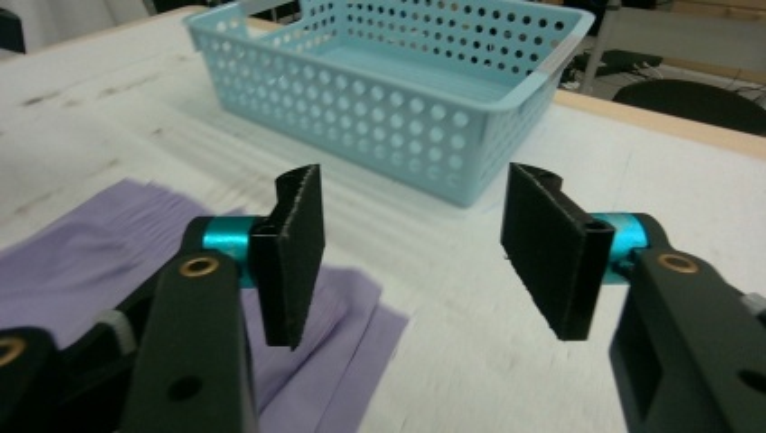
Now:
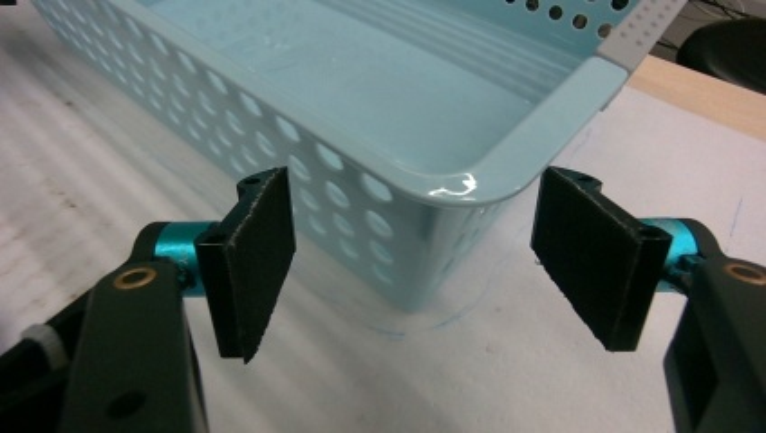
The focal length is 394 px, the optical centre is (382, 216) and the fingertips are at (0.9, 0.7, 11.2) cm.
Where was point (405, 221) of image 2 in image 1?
[470, 137]
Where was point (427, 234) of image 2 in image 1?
[482, 138]
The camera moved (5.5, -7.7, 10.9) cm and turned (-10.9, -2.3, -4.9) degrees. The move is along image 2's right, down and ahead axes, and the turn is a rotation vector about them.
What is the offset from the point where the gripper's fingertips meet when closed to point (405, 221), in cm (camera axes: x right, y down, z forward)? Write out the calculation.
In image 1: (470, 137)
Lens distortion: small
With the camera's turn undone = (470, 137) rotated by (10.9, 2.3, 4.9) degrees = (503, 63)
Parallax in y = 63 − 221 = -158 px
Pixels from centre = 63 − 216 = -153 px
Depth = (focal length × move down − pixels from centre × move ahead) ÷ parallax = (394 × (-7.7) − (-153) × 10.9) ÷ (-158) = (-3033.8 − (-1667.7)) ÷ (-158) = -1366.1 ÷ (-158) = 8.6 cm
Right of the camera = (x − centre x) × depth ÷ focal length = (405 − 382) × 8.6 ÷ 394 = 0.5 cm
Down from the camera = (y − centre y) × depth ÷ focal length = (221 − 216) × 8.6 ÷ 394 = 0.1 cm
From the fingertips = (right, down, depth) − fingertips = (0.5, 0.1, 8.6) − (0.9, 0.7, 11.2) = (-0.4, -0.6, -2.6) cm
If I closed now, would that point be between the fingertips? maybe
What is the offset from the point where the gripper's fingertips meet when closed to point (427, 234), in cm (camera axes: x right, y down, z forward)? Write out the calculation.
In image 1: (482, 138)
Lens distortion: small
With the camera's turn undone = (482, 138) rotated by (10.9, 2.3, 4.9) degrees = (515, 65)
Parallax in y = 65 − 234 = -169 px
Pixels from centre = 65 − 216 = -151 px
Depth = (focal length × move down − pixels from centre × move ahead) ÷ parallax = (394 × (-7.7) − (-151) × 10.9) ÷ (-169) = (-3033.8 − (-1645.9)) ÷ (-169) = -1387.9 ÷ (-169) = 8.2 cm
Right of the camera = (x − centre x) × depth ÷ focal length = (427 − 382) × 8.2 ÷ 394 = 0.9 cm
Down from the camera = (y − centre y) × depth ÷ focal length = (234 − 216) × 8.2 ÷ 394 = 0.4 cm
From the fingertips = (right, down, depth) − fingertips = (0.9, 0.4, 8.2) − (0.9, 0.7, 11.2) = (0.0, -0.3, -3.0) cm
If I closed now, would that point be between the fingertips? maybe
